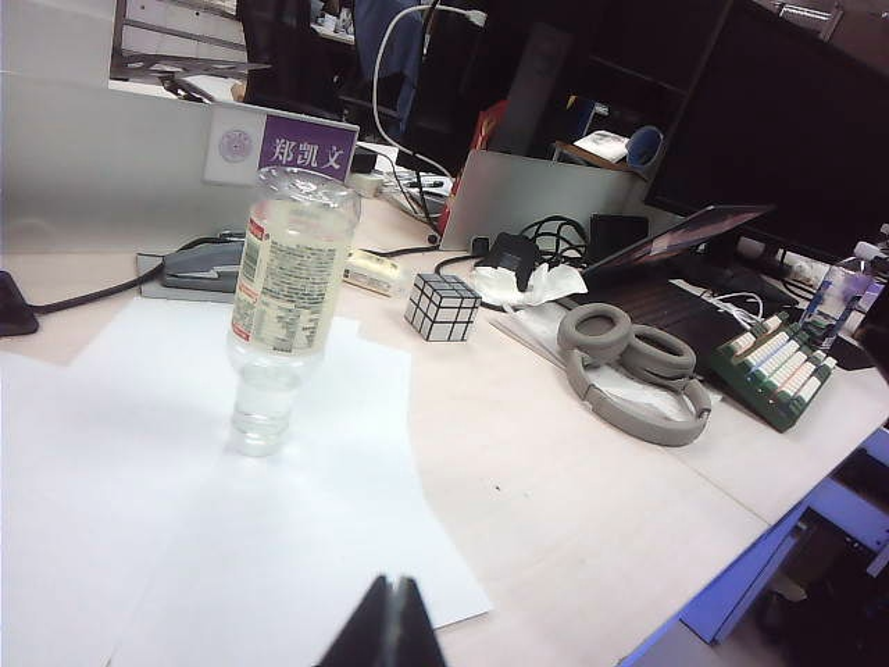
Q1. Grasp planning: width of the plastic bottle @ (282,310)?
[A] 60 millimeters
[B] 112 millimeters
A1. A

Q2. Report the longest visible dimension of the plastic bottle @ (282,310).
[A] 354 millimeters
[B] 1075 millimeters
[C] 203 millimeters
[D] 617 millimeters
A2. C

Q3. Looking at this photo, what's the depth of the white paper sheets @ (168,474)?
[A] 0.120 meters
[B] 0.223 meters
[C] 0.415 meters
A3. C

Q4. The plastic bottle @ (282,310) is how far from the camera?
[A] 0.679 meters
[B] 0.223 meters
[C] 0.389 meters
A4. C

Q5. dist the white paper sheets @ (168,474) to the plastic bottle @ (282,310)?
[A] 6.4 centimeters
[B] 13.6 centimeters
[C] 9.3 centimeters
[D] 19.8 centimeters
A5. B

